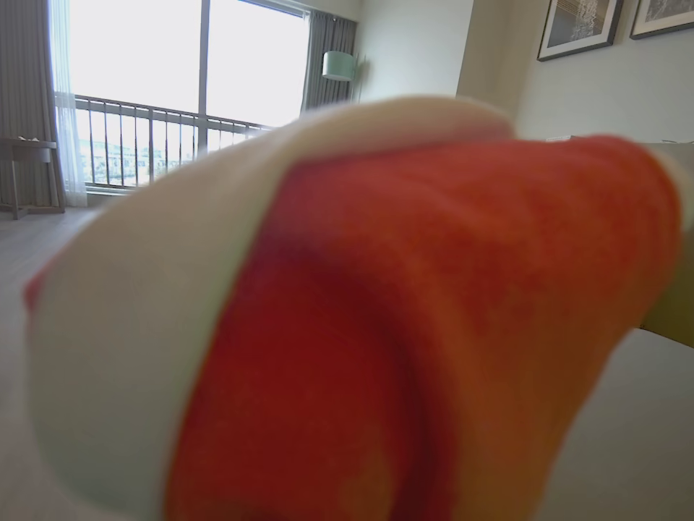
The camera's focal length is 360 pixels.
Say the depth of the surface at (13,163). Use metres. 2.39
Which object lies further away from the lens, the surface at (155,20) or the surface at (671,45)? surface at (155,20)
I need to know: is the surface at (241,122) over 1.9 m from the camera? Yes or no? yes
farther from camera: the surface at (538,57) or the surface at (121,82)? surface at (121,82)
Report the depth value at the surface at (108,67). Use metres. 3.03
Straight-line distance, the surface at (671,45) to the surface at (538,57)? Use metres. 0.65
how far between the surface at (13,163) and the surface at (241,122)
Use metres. 1.79
